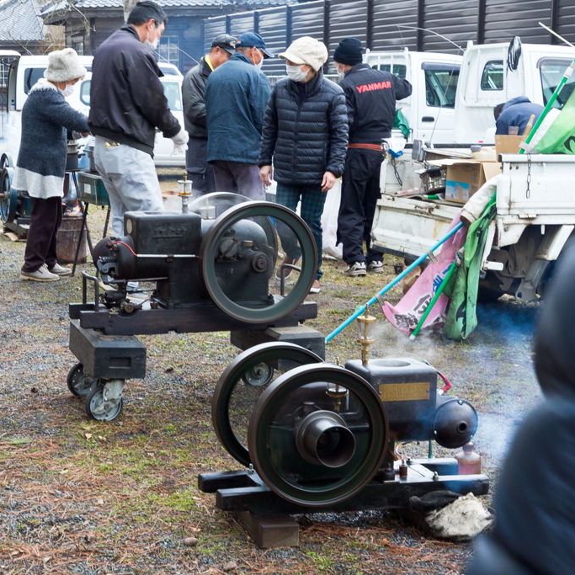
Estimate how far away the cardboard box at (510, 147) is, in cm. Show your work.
Edges: (494, 139), (523, 139)
Real size ≈ 20.1 cm
Size in the image = 523 - 494 = 29 px
Focal length ≈ 890 px
Depth = focal length · real size / size in the image = 890 · 20.1 / 29 = 616.9 cm
